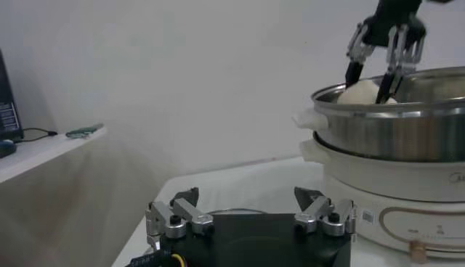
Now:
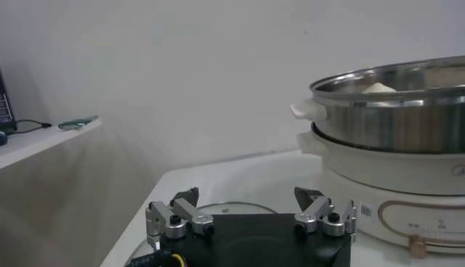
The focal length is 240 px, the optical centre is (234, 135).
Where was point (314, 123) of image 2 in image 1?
[315, 132]
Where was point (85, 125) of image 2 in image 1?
[91, 133]
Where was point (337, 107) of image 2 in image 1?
[338, 117]
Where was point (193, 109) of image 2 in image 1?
[196, 117]
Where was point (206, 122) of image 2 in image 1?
[209, 130]
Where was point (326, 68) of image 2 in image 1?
[326, 77]
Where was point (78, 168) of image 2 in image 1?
[82, 175]
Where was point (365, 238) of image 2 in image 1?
[366, 243]
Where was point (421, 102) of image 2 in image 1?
[419, 113]
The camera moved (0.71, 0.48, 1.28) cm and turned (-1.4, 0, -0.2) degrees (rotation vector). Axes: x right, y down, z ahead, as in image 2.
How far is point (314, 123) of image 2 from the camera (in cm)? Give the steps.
In image 1: (315, 132)
Lens distortion: small
Without the rotation = (315, 132) rotated by (1.4, 0, 0.2) degrees = (315, 126)
Parallax in y = 126 − 123 = 3 px, too small to triangulate
Depth ≈ 40.6 cm
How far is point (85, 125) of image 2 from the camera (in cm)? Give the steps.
In image 1: (91, 133)
Lens distortion: small
Without the rotation = (91, 133) rotated by (1.4, 0, 0.2) degrees = (91, 127)
Parallax in x = 91 − 85 = 6 px, too small to triangulate
Depth ≈ 53.2 cm
